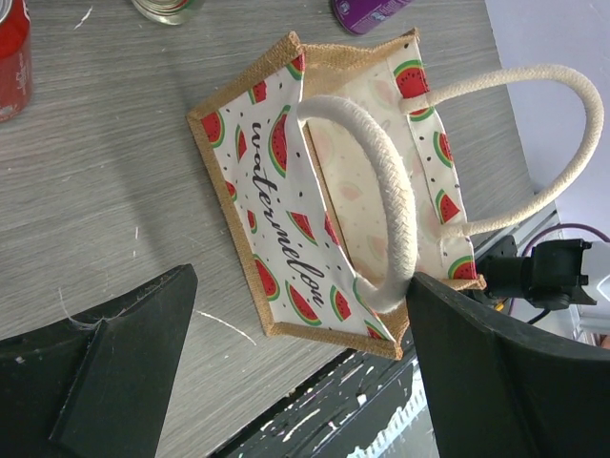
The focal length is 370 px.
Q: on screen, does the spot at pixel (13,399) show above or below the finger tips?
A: Below.
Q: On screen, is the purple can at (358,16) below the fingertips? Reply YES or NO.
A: NO.
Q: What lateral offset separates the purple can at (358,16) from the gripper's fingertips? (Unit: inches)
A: Right 2.5 inches.
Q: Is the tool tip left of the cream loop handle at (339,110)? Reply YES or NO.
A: YES.
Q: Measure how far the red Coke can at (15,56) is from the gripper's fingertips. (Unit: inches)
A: 7.2 inches.
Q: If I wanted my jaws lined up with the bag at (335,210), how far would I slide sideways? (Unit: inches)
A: Right 1.4 inches.
